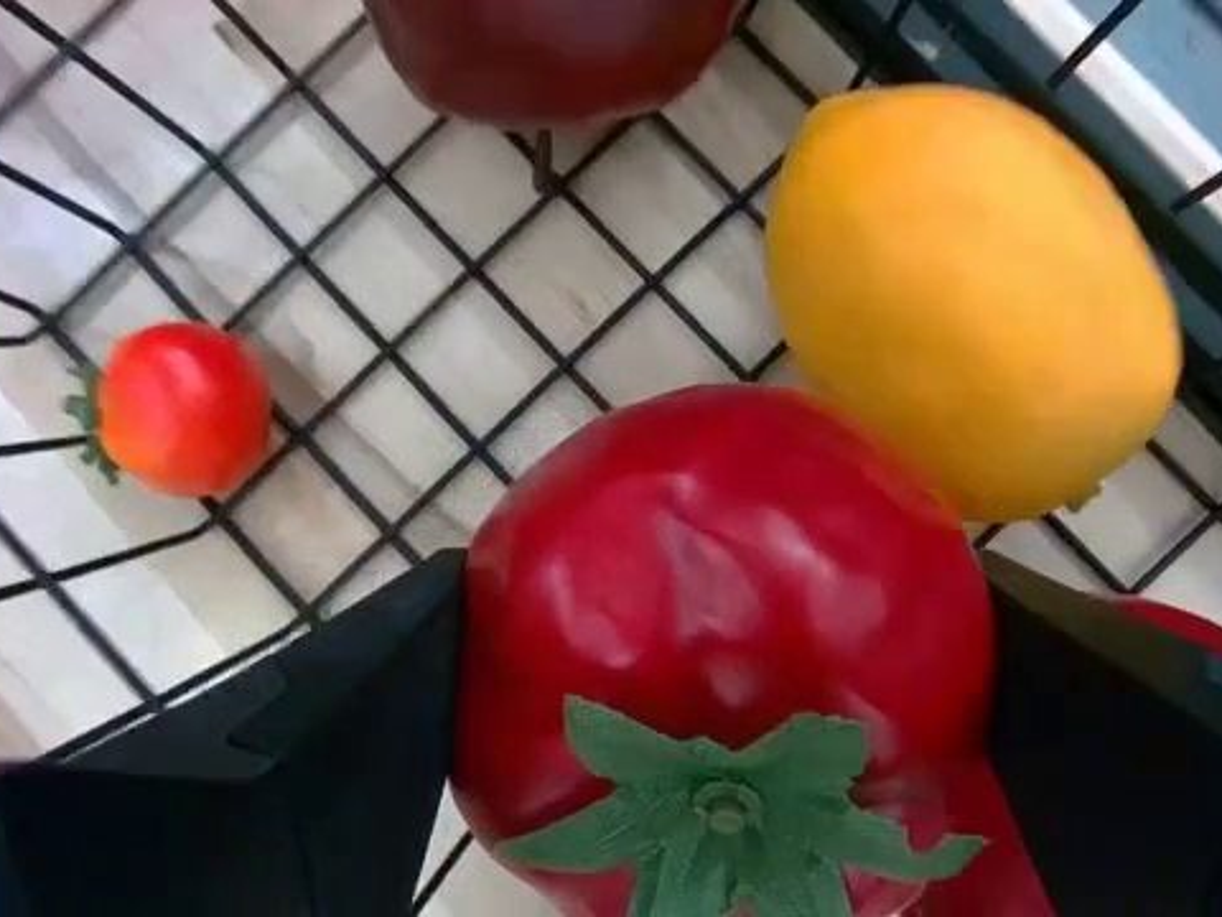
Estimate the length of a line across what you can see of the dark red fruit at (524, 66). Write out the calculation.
True span ≈ 5.2 cm
Edge pixels: (395, 66), (706, 66)
Span in the image = 706 - 395 = 311 px
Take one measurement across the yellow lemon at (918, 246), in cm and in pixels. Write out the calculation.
True span ≈ 7.2 cm
Edge pixels: (793, 142), (1147, 437)
Span in the image = √((1147 - 793)² + (437 - 142)²) = 461 px
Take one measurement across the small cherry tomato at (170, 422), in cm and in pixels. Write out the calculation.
True span ≈ 3.2 cm
Edge pixels: (170, 322), (170, 492)
Span in the image = 492 - 322 = 170 px
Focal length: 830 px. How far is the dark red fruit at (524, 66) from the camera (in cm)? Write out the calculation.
Distance from the camera = focal length · true span / span in the image = 830 · 5.2 / 311 = 13.9 cm
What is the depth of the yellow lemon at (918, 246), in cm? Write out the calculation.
Distance from the camera = focal length · true span / span in the image = 830 · 7.2 / 461 = 13.0 cm
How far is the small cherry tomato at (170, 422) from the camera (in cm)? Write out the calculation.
Distance from the camera = focal length · true span / span in the image = 830 · 3.2 / 170 = 15.6 cm
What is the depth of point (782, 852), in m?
0.078
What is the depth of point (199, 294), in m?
0.179
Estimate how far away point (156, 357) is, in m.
0.148
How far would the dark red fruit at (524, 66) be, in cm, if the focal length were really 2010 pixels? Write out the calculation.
Distance from the camera = focal length · true span / span in the image = 2010 · 5.2 / 311 = 33.6 cm
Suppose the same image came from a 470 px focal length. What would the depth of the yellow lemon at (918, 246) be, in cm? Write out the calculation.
Distance from the camera = focal length · true span / span in the image = 470 · 7.2 / 461 = 7.3 cm
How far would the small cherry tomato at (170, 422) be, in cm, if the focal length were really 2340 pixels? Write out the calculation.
Distance from the camera = focal length · true span / span in the image = 2340 · 3.2 / 170 = 44.0 cm
